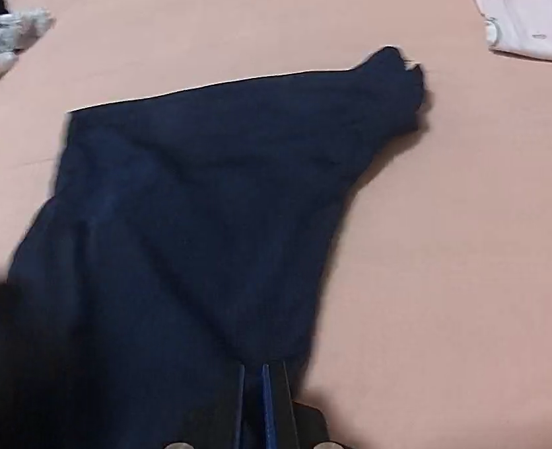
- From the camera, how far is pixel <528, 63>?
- about 21.7 centimetres
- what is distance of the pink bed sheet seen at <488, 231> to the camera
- about 16.9 centimetres
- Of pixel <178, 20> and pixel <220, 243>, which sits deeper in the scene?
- pixel <178, 20>
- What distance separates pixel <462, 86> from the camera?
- about 21.9 centimetres
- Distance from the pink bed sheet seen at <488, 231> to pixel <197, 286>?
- about 13.7 centimetres
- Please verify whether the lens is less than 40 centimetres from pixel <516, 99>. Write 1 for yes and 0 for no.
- 1
